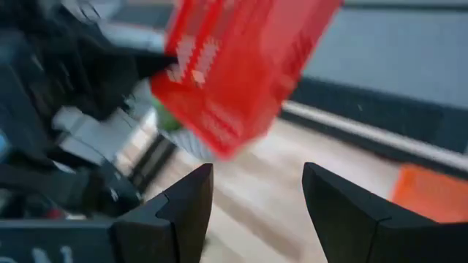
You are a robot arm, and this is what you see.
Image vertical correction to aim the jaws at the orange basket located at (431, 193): down
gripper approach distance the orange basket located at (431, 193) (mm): 192
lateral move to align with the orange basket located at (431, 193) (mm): 276 to the right
